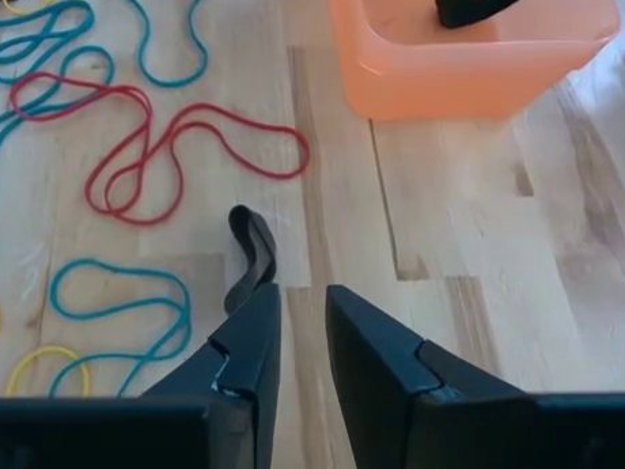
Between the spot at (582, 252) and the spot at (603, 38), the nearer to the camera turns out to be the spot at (603, 38).
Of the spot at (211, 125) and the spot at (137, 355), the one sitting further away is the spot at (211, 125).
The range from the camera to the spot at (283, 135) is 10.0in.
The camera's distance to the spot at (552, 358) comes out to 9.0in.
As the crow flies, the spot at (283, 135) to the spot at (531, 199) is 5.7in.
